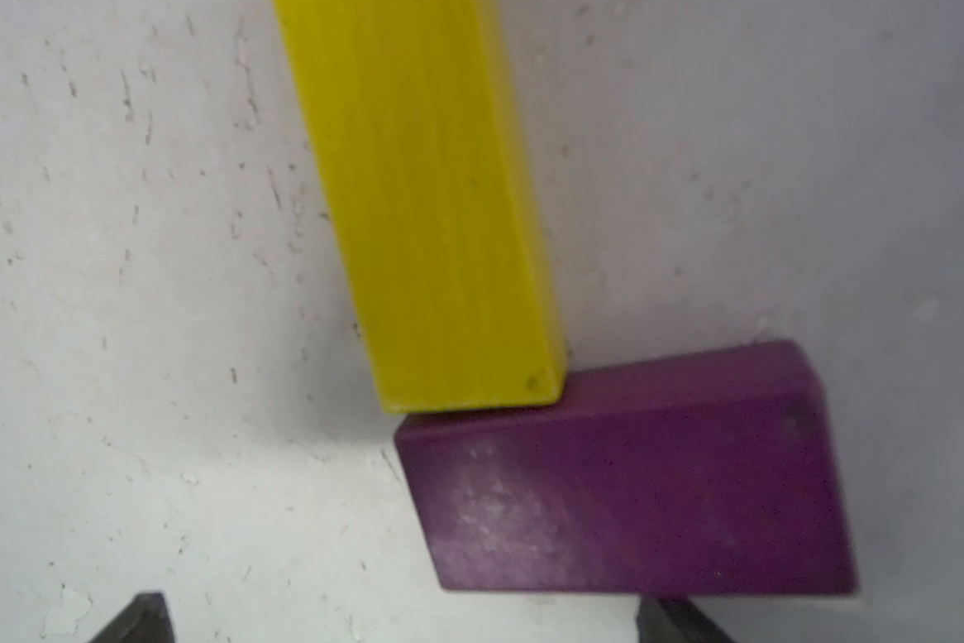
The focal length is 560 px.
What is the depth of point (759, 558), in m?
0.075
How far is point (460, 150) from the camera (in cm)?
7.6
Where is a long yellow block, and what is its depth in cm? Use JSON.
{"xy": [416, 117], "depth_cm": 7.7}
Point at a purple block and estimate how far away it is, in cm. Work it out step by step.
Location: (631, 481)
Edges: (422, 529), (836, 463)
Size in the image = sqrt((836 - 422)^2 + (529 - 463)^2) = 419 px
True size ≈ 5.9 cm
Distance = focal length * true size / size in the image = 560 * 5.9 / 419 = 7.9 cm
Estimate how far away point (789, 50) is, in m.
0.070
